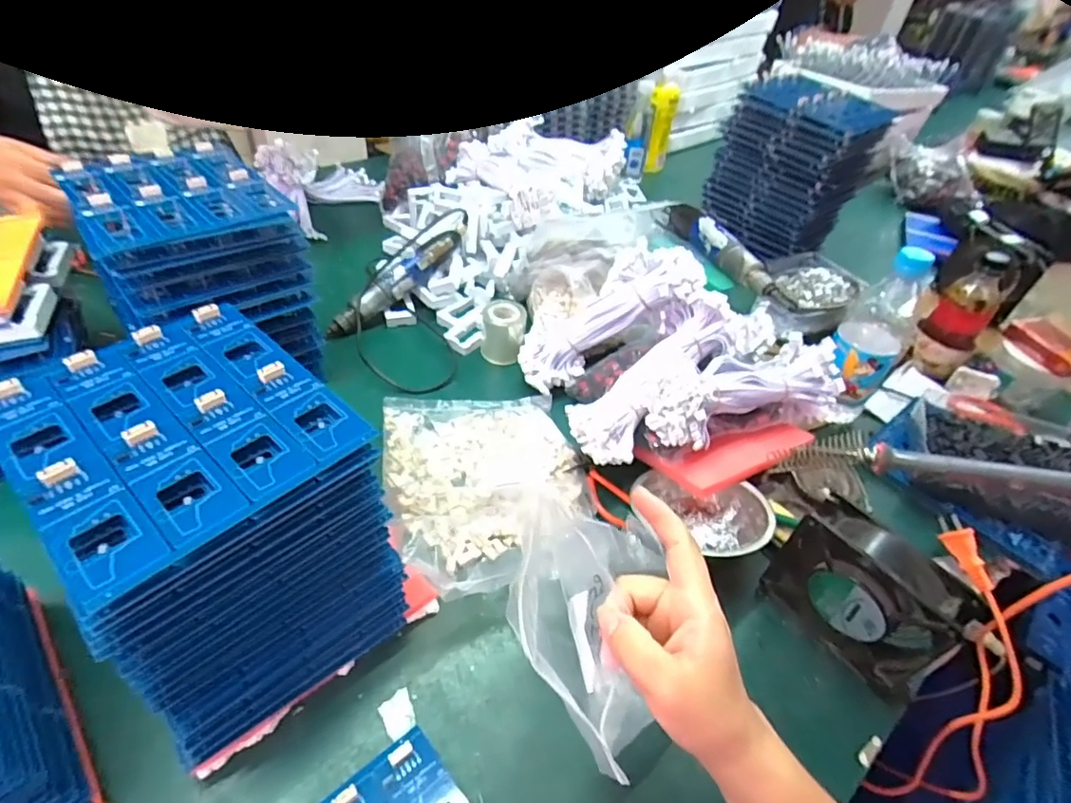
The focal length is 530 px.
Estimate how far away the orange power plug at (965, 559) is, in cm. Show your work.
Opposite edges: (942, 517), (990, 593)
Real size across the line of sight ≈ 8.5 cm
Size in the image = √((990 - 942)² + (593 - 517)²) = 90 px
Depth = focal length · real size / size in the image = 530 · 8.5 / 90 = 50.1 cm
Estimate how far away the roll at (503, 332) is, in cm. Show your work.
Opposite edges: (503, 299), (503, 366)
Real size across the line of sight ≈ 8.8 cm
Size in the image = 366 - 299 = 67 px
Depth = focal length · real size / size in the image = 530 · 8.8 / 67 = 69.6 cm
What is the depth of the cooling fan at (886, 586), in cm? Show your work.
Opposite edges: (795, 526), (946, 658)
Real size across the line of sight ≈ 16.0 cm
Size in the image = √((946 - 795)² + (658 - 526)²) = 201 px
Depth = focal length · real size / size in the image = 530 · 16.0 / 201 = 42.2 cm
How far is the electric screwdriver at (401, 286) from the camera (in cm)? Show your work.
Opposite edges: (326, 336), (459, 232)
Real size across the line of sight ≈ 23.2 cm
Size in the image = √((459 - 326)² + (336 - 232)²) = 169 px
Depth = focal length · real size / size in the image = 530 · 23.2 / 169 = 72.8 cm
